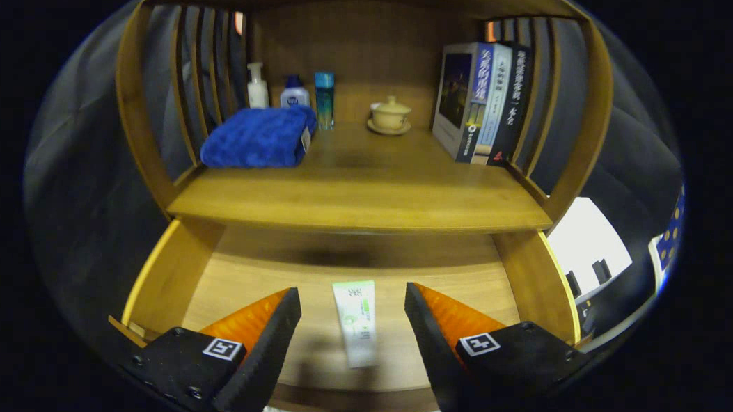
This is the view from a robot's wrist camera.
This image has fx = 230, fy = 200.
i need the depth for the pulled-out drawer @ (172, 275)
0.224 m.
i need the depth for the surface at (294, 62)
0.408 m.
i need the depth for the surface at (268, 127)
0.340 m.
